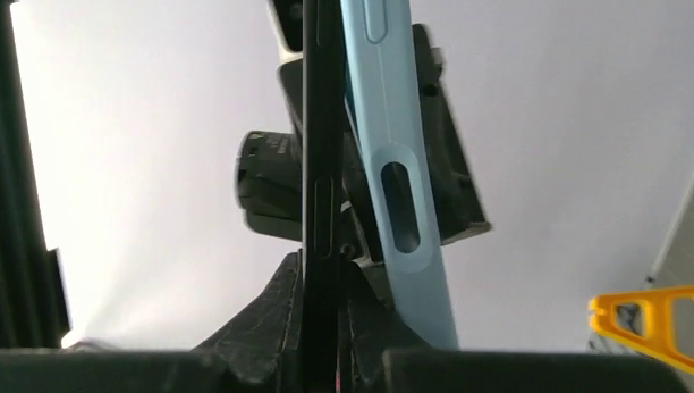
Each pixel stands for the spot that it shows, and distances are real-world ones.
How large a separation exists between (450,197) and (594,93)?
59.5cm

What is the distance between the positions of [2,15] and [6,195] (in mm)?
771

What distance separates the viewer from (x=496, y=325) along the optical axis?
0.801 meters

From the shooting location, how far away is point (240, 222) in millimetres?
786

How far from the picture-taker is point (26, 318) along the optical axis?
2.346 m

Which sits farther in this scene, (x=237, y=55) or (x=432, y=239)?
(x=237, y=55)

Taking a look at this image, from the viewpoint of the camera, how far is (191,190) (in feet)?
2.555

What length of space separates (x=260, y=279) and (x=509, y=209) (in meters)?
0.418

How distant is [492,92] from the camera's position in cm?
66.4

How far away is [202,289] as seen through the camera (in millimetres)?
851

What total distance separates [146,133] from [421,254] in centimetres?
73.6

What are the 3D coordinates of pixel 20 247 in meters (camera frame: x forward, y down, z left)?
(2.244, 0.239, 1.539)

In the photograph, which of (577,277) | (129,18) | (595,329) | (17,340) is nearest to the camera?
(595,329)

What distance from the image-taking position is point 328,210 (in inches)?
4.01

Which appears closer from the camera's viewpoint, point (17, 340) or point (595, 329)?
point (595, 329)

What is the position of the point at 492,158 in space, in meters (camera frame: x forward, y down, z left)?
(0.698, -0.053, -0.205)

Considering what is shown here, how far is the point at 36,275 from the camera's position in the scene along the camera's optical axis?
2.396 metres

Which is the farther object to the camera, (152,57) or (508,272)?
(508,272)

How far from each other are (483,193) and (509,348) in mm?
283

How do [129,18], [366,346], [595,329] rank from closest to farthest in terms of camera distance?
[366,346] → [595,329] → [129,18]

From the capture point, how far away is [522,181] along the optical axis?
2.311 feet

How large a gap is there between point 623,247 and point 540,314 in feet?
0.525

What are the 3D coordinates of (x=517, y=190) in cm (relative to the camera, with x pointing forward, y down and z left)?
(71.0, -0.8, -24.4)
